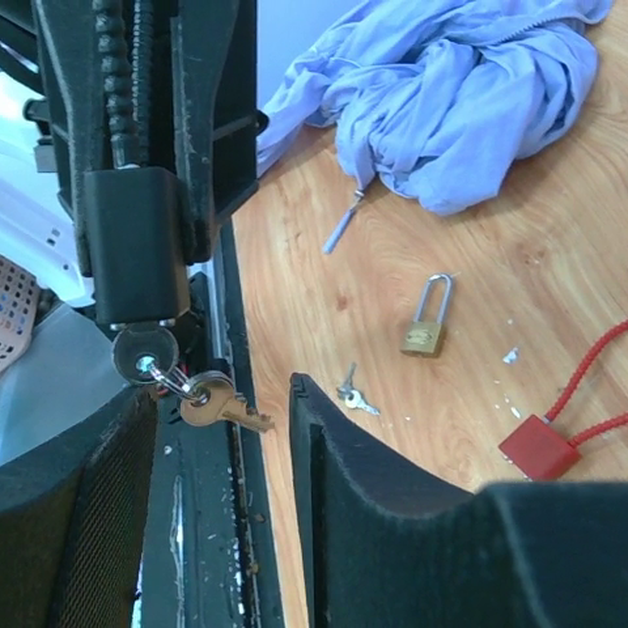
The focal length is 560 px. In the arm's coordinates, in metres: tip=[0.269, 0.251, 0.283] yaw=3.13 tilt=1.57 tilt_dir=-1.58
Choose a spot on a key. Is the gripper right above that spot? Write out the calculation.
Key: at (220, 406)
Where the gripper would land: (545, 592)
Error right in the picture ≈ 0.007 m (as if seen from straight overhead; perspective puts the point's pixel left of the landing spot)
Error up in the picture ≈ -0.014 m (as if seen from straight overhead; perspective puts the point's pixel above the landing spot)
Picture right, in the arm's axes = (cos(yaw), sin(yaw)) = (cos(3.13), sin(3.13)) = (-1.000, 0.012)
Picture up, in the arm's axes = (-sin(yaw), cos(yaw)) = (-0.012, -1.000)
Move = error right × picture right + error up × picture up = 0.007 × (-1.000, 0.012) + (-0.014) × (-0.012, -1.000) = (-0.007, 0.014) m
New position = tip + move = (0.269, 0.251) + (-0.007, 0.014) = (0.262, 0.265) m
Length of the move = √((-0.007)² + 0.014²) = 0.016 m
Lined up (within 0.02 m)? 0.016 < 0.02, so yes
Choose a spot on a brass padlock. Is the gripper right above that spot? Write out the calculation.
Brass padlock: at (421, 346)
Where the gripper would land: (545, 592)
Error right in the picture ≈ -0.032 m
Error up in the picture ≈ 0.182 m
Picture right, in the arm's axes = (cos(yaw), sin(yaw)) = (cos(3.13), sin(3.13)) = (-1.000, 0.012)
Picture up, in the arm's axes = (-sin(yaw), cos(yaw)) = (-0.012, -1.000)
Move = error right × picture right + error up × picture up = -0.032 × (-1.000, 0.012) + 0.182 × (-0.012, -1.000) = (0.030, -0.182) m
New position = tip + move = (0.269, 0.251) + (0.030, -0.182) = (0.299, 0.069) m
Length of the move = √(0.030² + (-0.182)²) = 0.184 m
Lined up (within 0.02 m)? 0.184 ≥ 0.02, so no
